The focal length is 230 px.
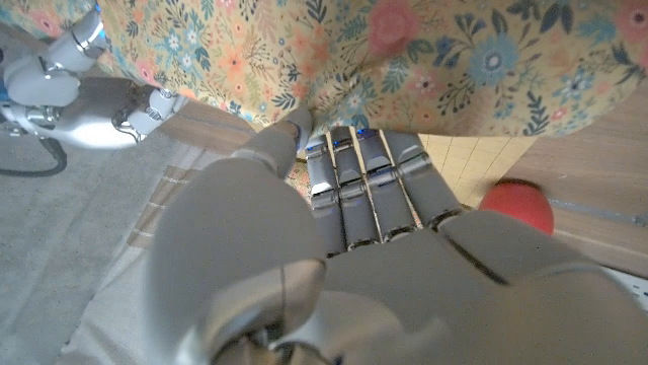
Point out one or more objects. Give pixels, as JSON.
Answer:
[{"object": "floral wrapping paper", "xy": [405, 61]}]

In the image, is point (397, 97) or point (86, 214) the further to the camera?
point (86, 214)

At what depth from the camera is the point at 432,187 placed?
0.312 ft

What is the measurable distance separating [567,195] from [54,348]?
4.517 feet

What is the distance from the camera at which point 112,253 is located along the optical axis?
2.713 ft

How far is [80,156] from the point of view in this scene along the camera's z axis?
687mm

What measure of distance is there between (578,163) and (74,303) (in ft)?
4.213

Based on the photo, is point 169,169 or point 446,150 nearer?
point 446,150

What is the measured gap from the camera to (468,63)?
0.344ft

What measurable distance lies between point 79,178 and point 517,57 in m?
1.018

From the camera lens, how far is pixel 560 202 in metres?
0.252

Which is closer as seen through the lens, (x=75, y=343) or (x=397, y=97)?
(x=397, y=97)

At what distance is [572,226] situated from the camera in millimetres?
278

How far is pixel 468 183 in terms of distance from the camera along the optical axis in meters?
0.298

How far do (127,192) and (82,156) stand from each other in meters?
0.159

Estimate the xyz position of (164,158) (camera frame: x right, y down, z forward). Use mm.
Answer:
(-605, -107, 882)

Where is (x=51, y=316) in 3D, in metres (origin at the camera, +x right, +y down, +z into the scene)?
(-0.879, 0.387, 0.740)

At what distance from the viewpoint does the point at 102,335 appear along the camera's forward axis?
2.502 ft
